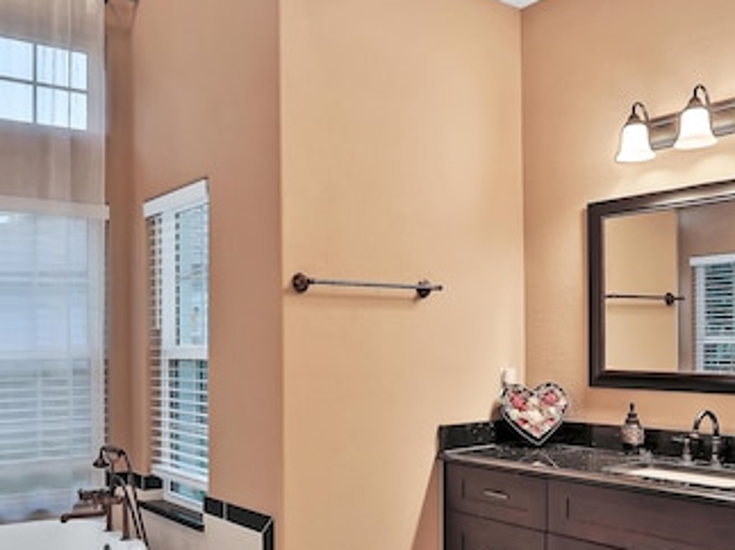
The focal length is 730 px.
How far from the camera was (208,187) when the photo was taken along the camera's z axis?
9.75ft

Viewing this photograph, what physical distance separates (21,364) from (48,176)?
836 mm

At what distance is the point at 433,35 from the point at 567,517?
1.96m

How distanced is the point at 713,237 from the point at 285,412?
1722 millimetres

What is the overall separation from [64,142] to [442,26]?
1.68 meters

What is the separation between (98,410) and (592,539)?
2.04 metres

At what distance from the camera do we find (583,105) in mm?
3392

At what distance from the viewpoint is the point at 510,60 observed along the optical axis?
3.57m

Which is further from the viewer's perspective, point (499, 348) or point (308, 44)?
point (499, 348)

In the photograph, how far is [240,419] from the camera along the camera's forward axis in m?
2.71

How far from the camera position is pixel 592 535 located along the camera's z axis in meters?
2.57

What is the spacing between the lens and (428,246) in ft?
10.1

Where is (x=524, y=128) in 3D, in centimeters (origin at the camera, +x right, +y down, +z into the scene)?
(68, -64, 358)

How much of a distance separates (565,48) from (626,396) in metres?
1.51

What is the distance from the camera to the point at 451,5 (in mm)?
3312

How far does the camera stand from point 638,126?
10.2 ft

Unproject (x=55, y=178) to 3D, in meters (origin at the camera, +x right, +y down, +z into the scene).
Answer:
(-1.37, -0.43, 3.09)

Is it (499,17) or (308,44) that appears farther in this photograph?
(499,17)

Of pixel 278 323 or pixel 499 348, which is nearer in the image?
pixel 278 323

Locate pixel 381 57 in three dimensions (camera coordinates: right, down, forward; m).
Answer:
(0.03, -0.83, 3.00)

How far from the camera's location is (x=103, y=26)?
336 cm
